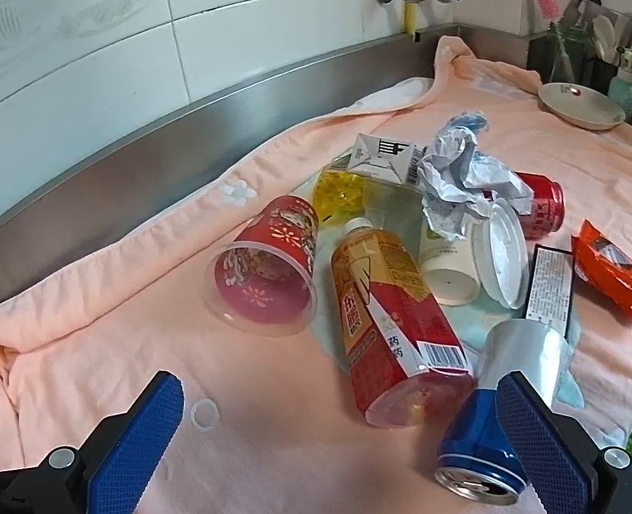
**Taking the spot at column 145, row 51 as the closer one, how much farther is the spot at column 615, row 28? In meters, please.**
0.242

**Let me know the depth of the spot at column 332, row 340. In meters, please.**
0.308

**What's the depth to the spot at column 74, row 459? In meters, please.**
0.065

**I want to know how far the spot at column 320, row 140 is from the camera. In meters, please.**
0.522

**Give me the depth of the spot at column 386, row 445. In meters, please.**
0.239

